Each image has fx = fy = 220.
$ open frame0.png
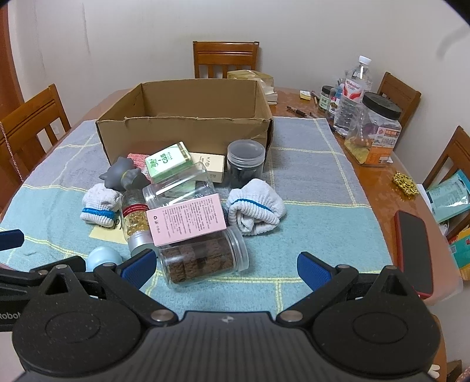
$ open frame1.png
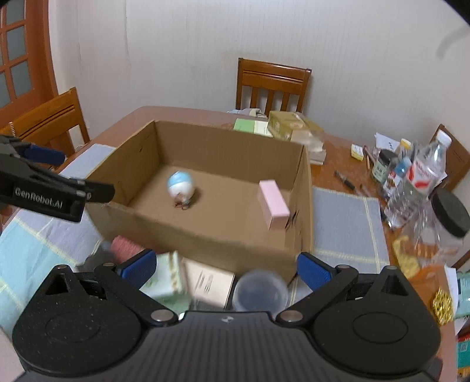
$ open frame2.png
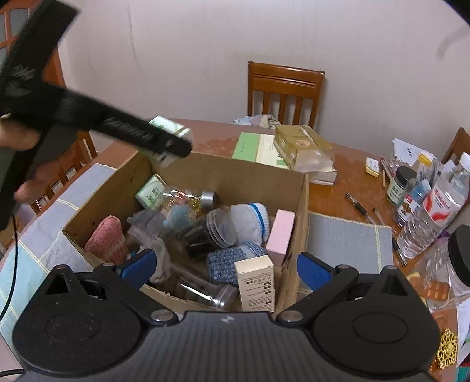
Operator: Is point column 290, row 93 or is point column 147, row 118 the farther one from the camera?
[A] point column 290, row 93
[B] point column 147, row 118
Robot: B
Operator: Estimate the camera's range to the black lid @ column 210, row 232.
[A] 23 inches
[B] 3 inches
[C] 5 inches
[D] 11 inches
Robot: D
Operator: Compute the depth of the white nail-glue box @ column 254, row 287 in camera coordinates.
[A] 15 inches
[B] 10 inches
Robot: B
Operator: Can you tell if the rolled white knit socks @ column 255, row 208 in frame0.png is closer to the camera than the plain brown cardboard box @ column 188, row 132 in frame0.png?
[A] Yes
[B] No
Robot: A
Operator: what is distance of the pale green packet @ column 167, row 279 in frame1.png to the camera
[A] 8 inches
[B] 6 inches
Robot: A
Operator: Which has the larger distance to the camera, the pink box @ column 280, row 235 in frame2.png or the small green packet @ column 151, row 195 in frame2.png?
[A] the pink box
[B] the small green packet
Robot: B
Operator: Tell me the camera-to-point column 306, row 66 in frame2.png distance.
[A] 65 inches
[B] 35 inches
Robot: B
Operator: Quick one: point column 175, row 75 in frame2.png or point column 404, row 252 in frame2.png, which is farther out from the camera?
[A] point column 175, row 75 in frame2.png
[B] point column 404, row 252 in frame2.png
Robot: A
